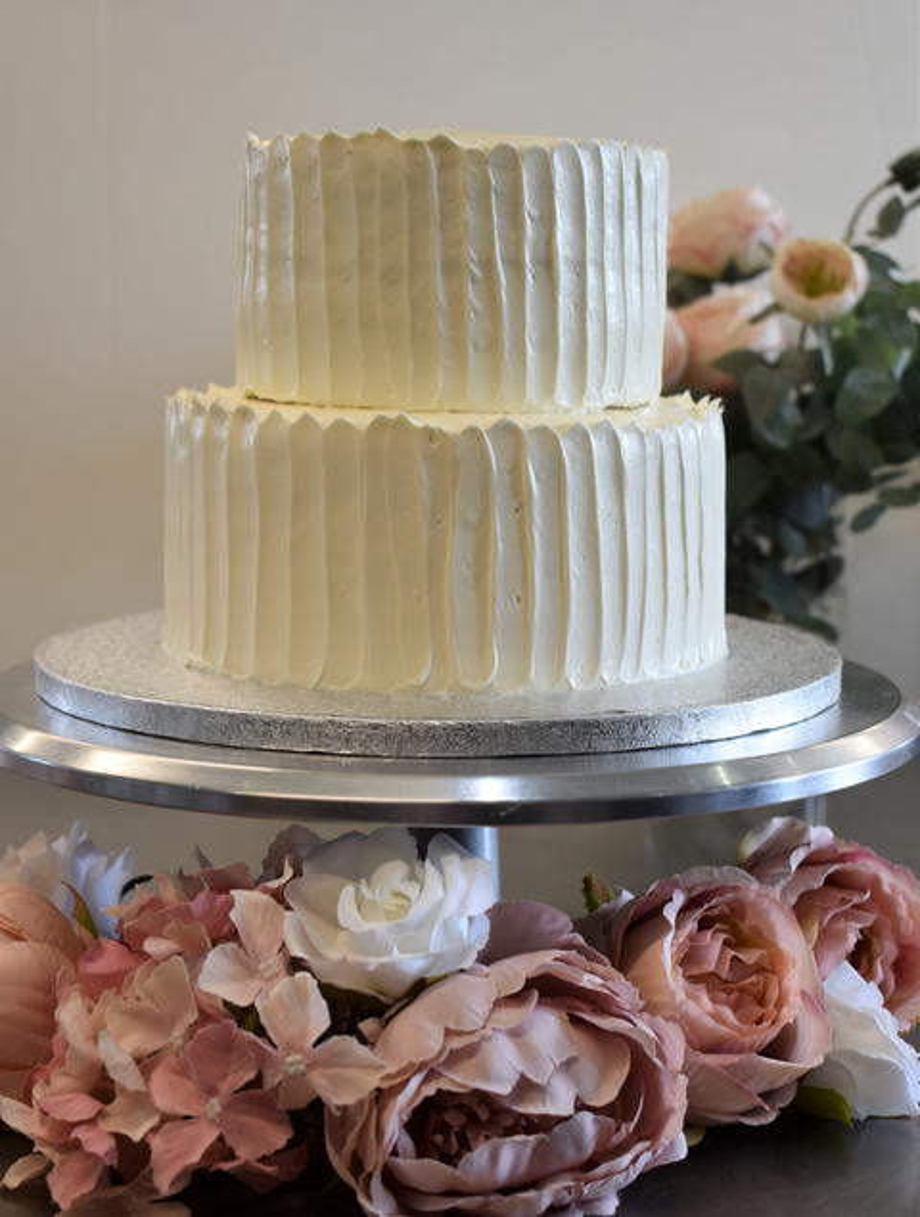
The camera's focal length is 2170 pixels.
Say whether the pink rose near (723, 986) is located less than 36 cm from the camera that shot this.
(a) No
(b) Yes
a
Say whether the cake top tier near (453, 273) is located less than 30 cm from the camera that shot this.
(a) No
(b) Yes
a
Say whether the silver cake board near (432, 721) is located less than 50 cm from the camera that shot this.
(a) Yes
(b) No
b
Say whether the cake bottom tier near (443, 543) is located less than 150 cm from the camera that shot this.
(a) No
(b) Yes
b
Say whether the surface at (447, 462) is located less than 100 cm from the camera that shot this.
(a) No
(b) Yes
b
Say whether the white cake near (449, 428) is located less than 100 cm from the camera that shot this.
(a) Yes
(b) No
a
